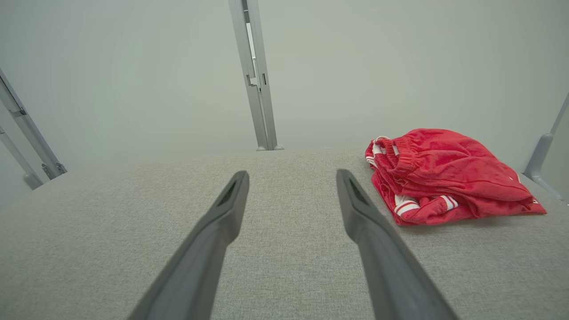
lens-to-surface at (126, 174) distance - 0.49 m.
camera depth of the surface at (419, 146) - 0.31 m.
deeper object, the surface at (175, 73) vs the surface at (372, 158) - The surface at (175, 73).
